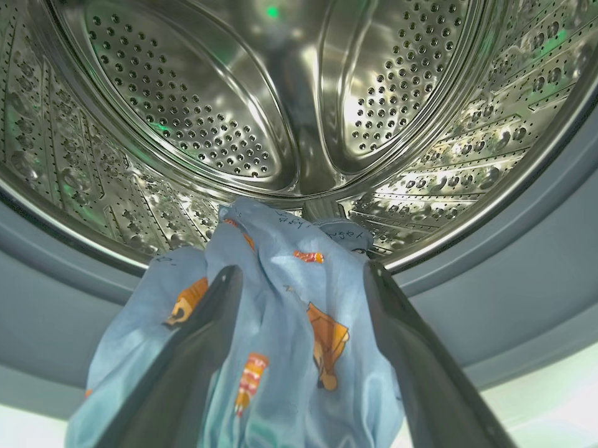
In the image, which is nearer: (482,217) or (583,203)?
(583,203)

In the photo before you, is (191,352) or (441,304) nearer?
(191,352)

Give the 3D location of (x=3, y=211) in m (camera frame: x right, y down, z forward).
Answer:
(-0.144, -0.006, 0.149)

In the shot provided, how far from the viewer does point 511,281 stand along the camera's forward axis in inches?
5.46

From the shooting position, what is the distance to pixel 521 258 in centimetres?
14.1

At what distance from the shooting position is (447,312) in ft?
0.50

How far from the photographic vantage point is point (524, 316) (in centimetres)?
12.4

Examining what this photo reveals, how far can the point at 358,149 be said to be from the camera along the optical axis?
44.7 centimetres

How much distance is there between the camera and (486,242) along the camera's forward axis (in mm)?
164

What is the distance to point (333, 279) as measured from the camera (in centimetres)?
15.1

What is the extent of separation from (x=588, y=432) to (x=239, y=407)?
18.2 centimetres

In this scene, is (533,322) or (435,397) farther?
(533,322)

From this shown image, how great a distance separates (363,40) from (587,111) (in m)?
0.30

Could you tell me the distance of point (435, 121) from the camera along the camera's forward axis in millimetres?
403

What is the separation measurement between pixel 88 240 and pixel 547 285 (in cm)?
23.5

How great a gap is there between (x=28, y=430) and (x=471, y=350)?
0.18 meters

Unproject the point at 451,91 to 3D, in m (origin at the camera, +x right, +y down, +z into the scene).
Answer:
(0.199, -0.173, 0.386)

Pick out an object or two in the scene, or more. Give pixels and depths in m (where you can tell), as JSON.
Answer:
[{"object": "grey seal", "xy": [568, 249], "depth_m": 0.123}, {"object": "light blue bear-print garment", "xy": [287, 323]}, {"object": "steel drum", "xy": [194, 112]}]
